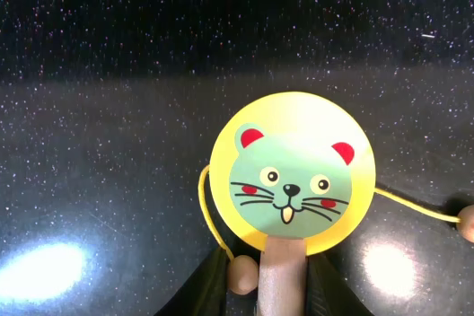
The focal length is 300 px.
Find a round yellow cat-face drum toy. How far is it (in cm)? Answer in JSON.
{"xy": [293, 174], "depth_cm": 8.6}
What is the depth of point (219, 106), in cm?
9.9
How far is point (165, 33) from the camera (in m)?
0.098
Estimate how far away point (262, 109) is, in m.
0.086
